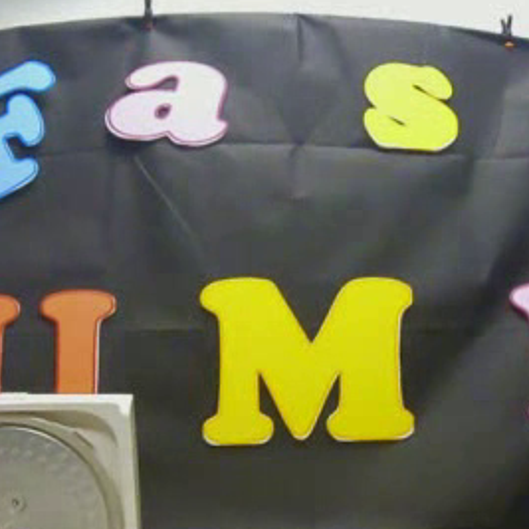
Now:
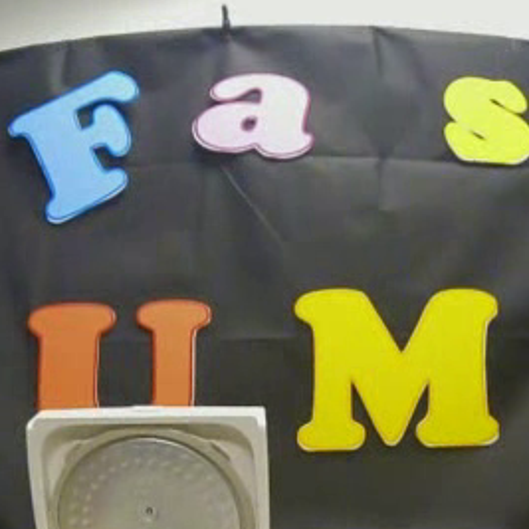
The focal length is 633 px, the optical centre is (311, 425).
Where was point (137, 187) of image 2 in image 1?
[48, 176]
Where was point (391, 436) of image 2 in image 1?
[300, 430]
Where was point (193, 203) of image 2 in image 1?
[103, 192]
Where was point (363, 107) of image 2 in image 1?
[281, 94]
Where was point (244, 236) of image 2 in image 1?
[153, 225]
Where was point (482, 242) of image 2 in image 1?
[399, 230]
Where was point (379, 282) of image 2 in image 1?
[289, 271]
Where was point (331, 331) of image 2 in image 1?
[238, 322]
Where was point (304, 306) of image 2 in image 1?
[210, 295]
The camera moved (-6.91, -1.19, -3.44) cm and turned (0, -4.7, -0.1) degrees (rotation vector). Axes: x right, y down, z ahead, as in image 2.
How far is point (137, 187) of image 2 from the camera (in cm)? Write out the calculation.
In image 1: (48, 176)
Lens distortion: too large to triangulate
Estimated depth ≈ 101.6 cm
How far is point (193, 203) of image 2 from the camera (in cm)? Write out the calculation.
In image 1: (103, 192)
Lens distortion: too large to triangulate
Estimated depth ≈ 102.3 cm
